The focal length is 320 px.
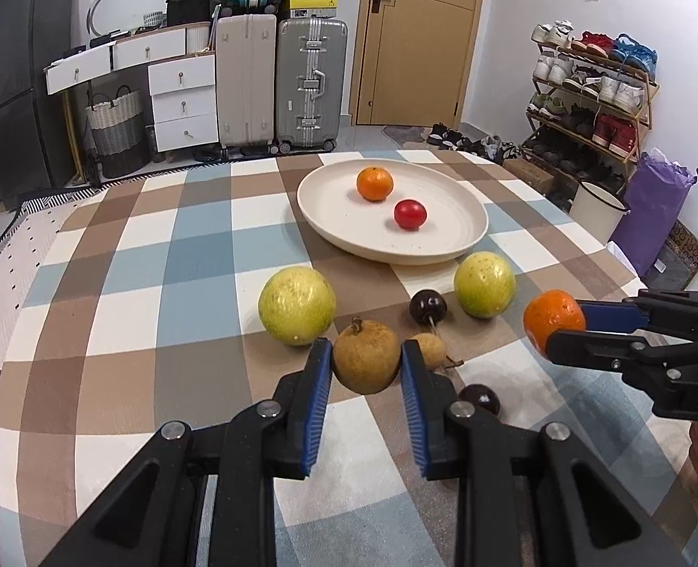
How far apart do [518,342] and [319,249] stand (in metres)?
0.188

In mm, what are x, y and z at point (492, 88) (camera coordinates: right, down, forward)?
(1058, -1439, 1872)

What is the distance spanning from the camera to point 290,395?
0.304 feet

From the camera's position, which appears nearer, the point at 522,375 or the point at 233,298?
the point at 522,375

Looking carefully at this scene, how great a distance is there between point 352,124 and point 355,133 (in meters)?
0.196

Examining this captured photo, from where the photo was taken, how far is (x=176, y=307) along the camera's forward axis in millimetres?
222

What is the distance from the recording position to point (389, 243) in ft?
0.966

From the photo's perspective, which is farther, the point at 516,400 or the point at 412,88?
the point at 412,88

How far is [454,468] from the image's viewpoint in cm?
6.8

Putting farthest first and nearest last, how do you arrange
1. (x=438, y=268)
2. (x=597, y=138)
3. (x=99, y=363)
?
(x=597, y=138) → (x=438, y=268) → (x=99, y=363)

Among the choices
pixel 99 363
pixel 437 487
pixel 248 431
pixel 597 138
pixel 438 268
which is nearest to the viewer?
pixel 248 431

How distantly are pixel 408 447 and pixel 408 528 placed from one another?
0.162 feet

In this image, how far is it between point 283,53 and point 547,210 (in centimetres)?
142.7

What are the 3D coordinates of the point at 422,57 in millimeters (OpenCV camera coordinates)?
(510, -1612, 1817)

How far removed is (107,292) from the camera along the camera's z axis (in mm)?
222

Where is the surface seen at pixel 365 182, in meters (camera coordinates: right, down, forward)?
(0.017, -0.109, 0.332)

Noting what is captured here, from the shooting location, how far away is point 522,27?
1.370 metres

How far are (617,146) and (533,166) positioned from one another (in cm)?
49.3

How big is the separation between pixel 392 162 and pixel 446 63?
221.2cm

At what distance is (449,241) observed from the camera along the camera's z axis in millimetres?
305

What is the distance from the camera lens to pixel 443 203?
1.185 ft

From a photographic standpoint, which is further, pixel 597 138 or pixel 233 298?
pixel 597 138

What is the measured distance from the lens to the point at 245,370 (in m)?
0.192
